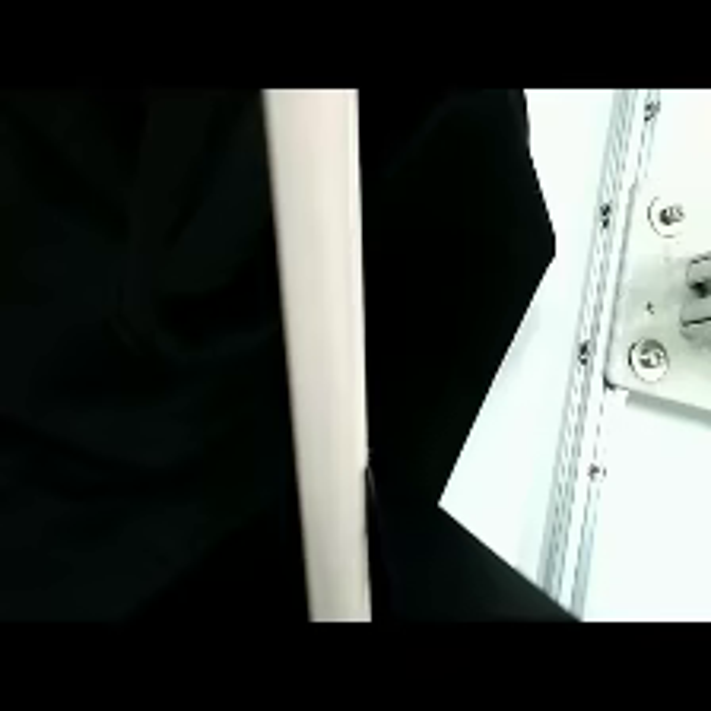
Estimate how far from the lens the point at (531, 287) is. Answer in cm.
30.8 cm.
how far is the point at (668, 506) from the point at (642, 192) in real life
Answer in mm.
149 mm.
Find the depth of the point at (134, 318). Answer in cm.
27.9 cm.
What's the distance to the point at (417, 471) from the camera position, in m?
0.290 m.
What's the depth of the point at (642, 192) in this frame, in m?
0.363 m.
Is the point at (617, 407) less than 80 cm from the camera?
Yes.
